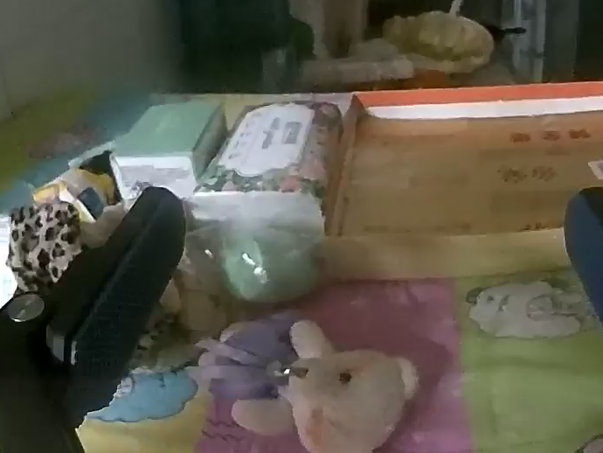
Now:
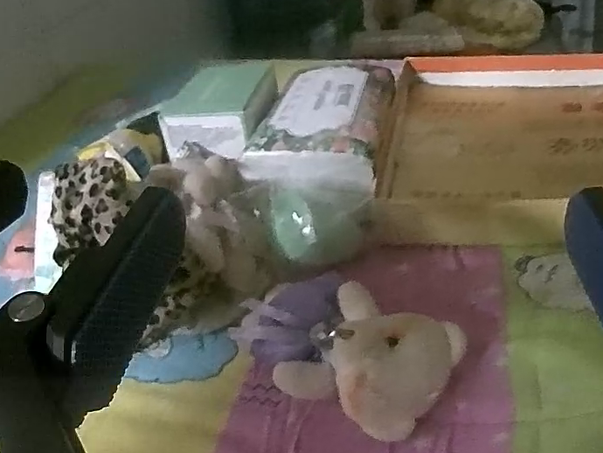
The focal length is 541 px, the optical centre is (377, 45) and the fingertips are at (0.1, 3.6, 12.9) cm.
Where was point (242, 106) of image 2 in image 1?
[192, 145]
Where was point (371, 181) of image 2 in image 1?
[320, 219]
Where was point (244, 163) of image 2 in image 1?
[195, 203]
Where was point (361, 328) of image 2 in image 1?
[314, 365]
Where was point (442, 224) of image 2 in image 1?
[393, 259]
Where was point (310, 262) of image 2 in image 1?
[265, 301]
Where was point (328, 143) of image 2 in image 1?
[276, 183]
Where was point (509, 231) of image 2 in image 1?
[460, 263]
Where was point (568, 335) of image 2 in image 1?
[524, 362]
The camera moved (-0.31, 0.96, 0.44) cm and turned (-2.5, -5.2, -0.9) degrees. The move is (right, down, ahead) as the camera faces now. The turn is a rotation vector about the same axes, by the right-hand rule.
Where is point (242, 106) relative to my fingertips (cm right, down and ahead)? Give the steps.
In image 1: (192, 145)
Lens distortion: too large to triangulate
Depth ~ 34.9 cm
Right of the camera ~ -9.0 cm
Down from the camera ~ 4.0 cm
From the fingertips = (right, down, depth) - fingertips = (-9.0, 4.0, 34.9) - (0.1, 3.6, 12.9) = (-9.1, 0.4, 22.0) cm
Would the fingertips close on that exact spot? no
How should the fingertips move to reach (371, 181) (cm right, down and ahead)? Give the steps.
In image 1: (320, 219)
Lens distortion: too large to triangulate
Depth ~ 31.5 cm
Right of the camera ~ -0.3 cm
Down from the camera ~ 8.1 cm
From the fingertips = (right, down, depth) - fingertips = (-0.3, 8.1, 31.5) - (0.1, 3.6, 12.9) = (-0.4, 4.5, 18.6) cm
Would the fingertips close on that exact spot? no
